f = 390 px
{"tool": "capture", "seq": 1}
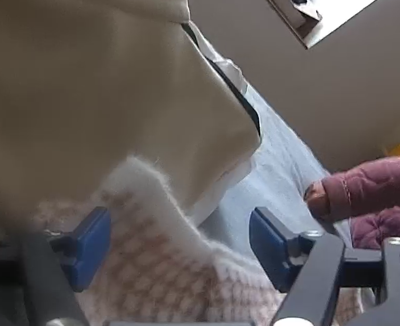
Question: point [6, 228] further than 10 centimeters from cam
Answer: yep

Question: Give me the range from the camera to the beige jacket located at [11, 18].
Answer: 16.4 centimeters

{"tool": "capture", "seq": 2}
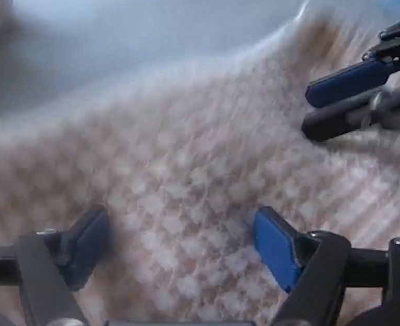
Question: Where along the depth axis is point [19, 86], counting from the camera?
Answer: 31.8 centimeters

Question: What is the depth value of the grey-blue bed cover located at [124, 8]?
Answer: 45.2 centimeters

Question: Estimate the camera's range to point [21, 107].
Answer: 29.5 centimeters

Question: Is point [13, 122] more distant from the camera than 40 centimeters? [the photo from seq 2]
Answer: nope

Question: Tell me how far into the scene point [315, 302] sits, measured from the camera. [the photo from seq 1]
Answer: 7.3 centimeters

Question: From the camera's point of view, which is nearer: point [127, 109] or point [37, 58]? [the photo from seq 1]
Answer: point [37, 58]

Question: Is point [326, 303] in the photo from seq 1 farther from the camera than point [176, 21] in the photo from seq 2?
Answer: nope

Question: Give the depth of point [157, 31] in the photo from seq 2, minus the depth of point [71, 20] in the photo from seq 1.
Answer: 22.1 centimeters

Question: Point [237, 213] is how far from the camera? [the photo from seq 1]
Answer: 45.4 centimeters

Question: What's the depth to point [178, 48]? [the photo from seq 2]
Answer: 37.6 centimeters

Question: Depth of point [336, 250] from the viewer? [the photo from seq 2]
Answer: 9.5 centimeters

